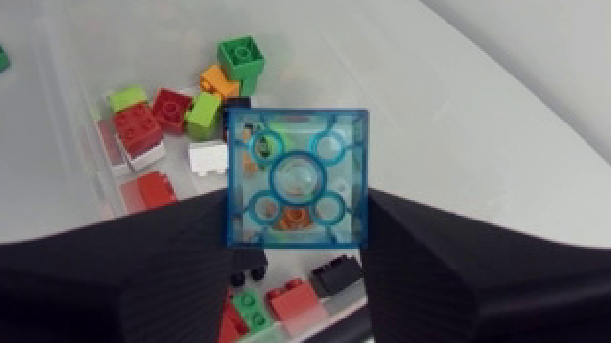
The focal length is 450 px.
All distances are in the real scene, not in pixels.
The distance of the point at column 551, row 110 from the point at column 200, row 214 is about 0.51 m.
The estimated depth of the point at column 551, row 110 from the camera is 0.48 m.
From the viewpoint of this photo, the point at column 122, row 63 is 0.36 m away.
The point at column 478, row 118 has a depth from the camera of 0.45 m.
Looking through the camera, the point at column 200, row 214 is about 0.08 m away.
